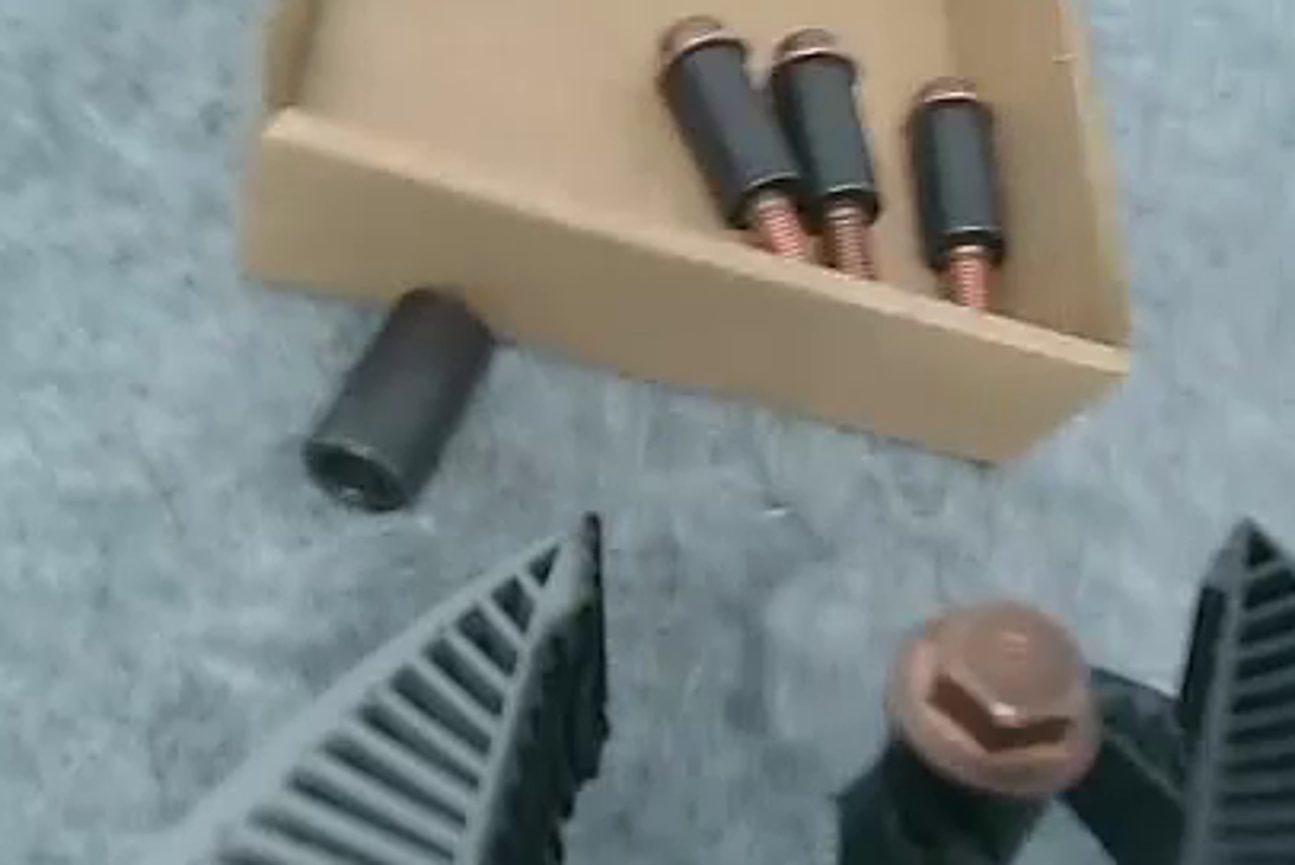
Judging by the image, how wide do you think the loose black sleeve at pixel [397, 394] is in centimeters? Leave out the unit. 1.9
Tell me how long the loose black sleeve at pixel [397, 394] is, end to end. Use centimeters. Leave out the unit. 3.9
Estimate, in the real 3D scene, the distance from the loose black sleeve at pixel [397, 394] to the cardboard box at pixel [649, 295]. Use centimeters. Leave out the unit. 4.5
